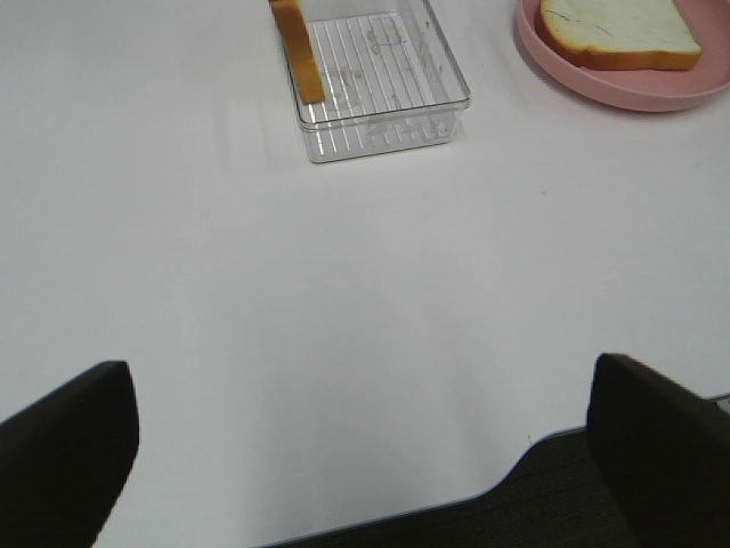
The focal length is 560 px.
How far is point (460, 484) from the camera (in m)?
0.326
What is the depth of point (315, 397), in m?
0.350
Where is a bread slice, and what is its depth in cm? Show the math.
Pixel: (605, 34)
Edges: (541, 34), (691, 34)
Size in pixels = 691 - 541 = 150 px
True size: about 13.4 cm
Distance from the camera = focal length * true size / size in pixels = 560 * 13.4 / 150 = 50.0 cm
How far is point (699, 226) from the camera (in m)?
0.430
